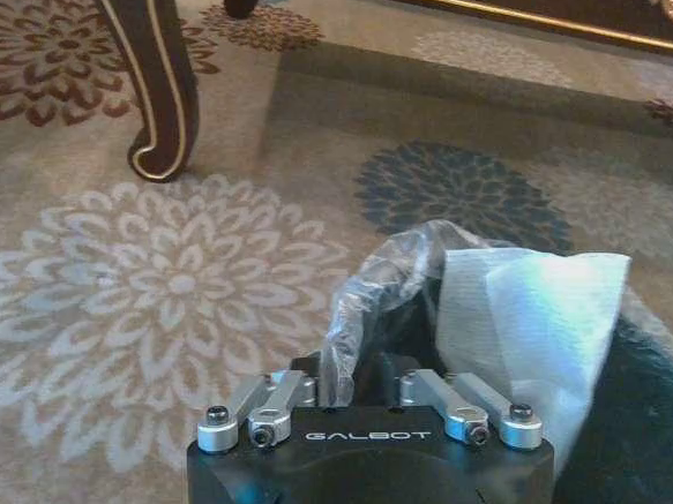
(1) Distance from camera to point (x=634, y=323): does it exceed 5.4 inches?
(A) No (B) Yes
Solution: B
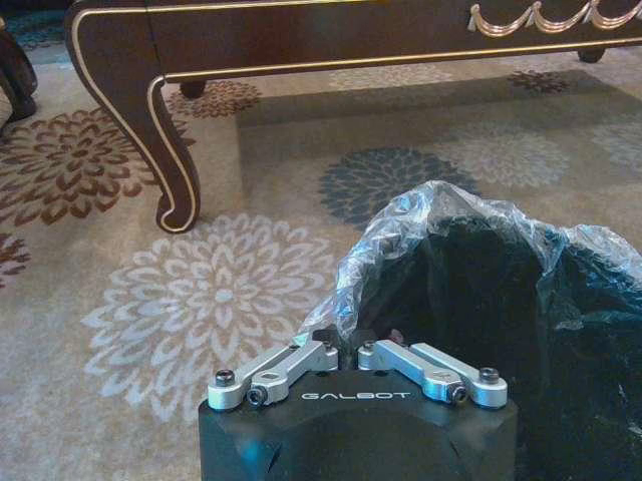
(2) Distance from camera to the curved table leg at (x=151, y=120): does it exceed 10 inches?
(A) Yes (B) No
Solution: A
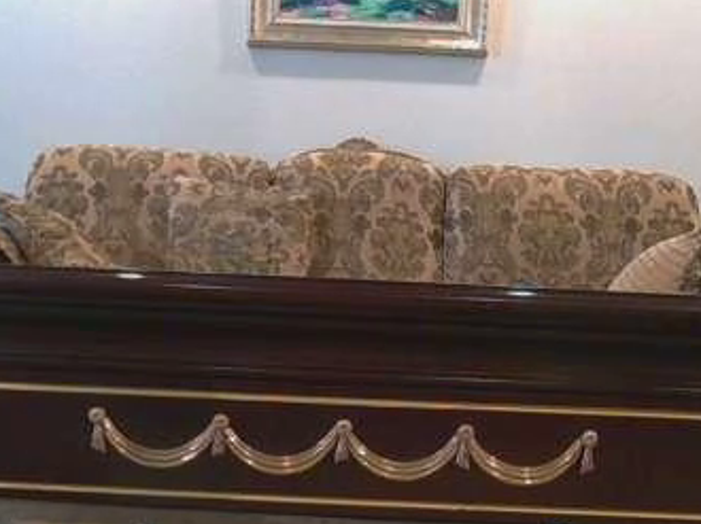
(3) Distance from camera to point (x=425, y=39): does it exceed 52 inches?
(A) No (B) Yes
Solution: B
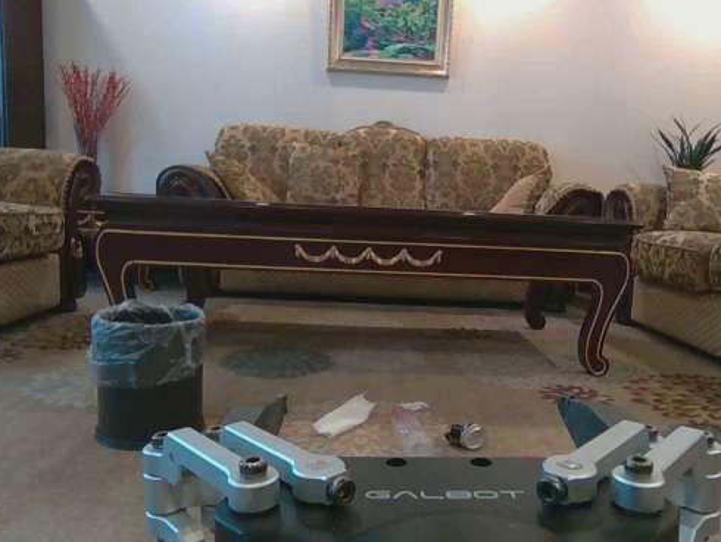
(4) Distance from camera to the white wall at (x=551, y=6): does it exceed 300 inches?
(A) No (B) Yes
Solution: A
